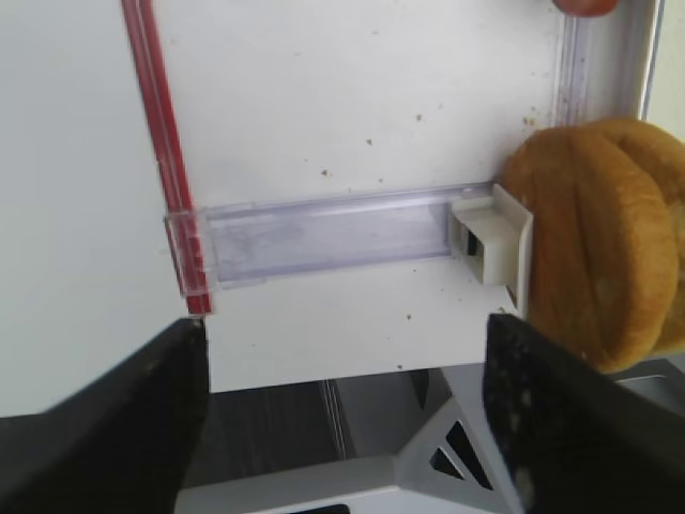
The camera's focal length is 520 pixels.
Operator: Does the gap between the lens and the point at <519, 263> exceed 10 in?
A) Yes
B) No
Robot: B) No
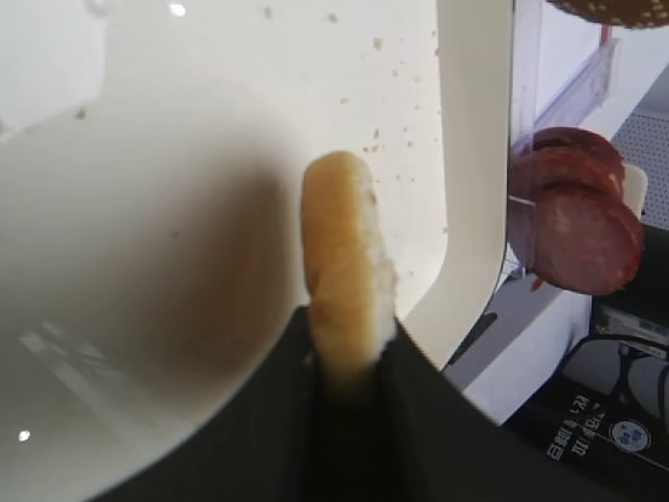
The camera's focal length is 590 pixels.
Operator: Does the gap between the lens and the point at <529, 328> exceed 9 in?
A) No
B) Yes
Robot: B) Yes
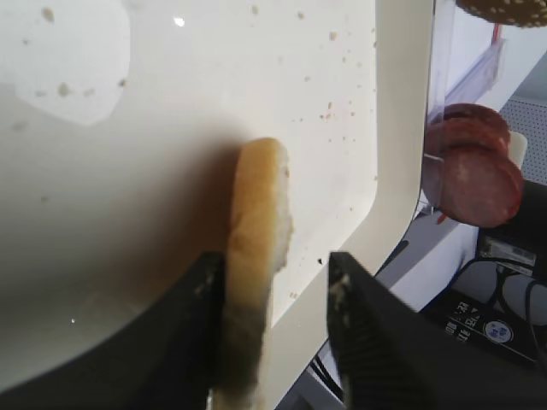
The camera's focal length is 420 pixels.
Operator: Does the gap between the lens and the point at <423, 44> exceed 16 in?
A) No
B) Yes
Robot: A) No
